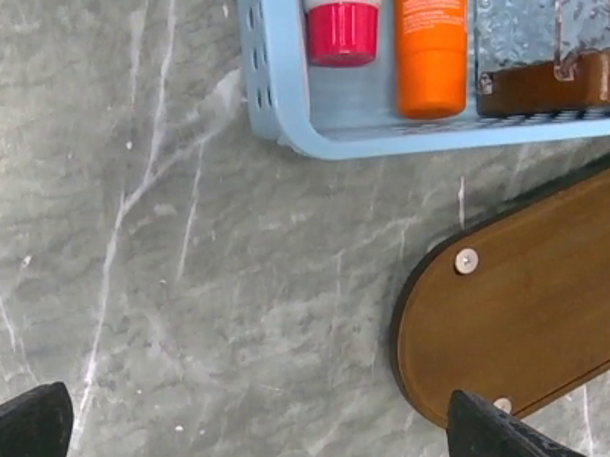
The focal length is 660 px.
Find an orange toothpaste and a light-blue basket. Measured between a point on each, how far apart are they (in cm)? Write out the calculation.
Orange toothpaste: pixel (434, 37), depth ≈ 26.2 cm
Light-blue basket: pixel (331, 93), depth ≈ 28.6 cm
Offset in the image plane ≈ 4.2 cm
Depth offset = 28.6 − 26.2 = 2.4 cm
Total distance = √(offset in the image plane² + depth offset²) = √(4.2² + 2.4²) = 4.8 cm
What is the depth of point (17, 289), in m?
0.265
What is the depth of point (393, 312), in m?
0.323
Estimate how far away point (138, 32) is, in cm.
25.8
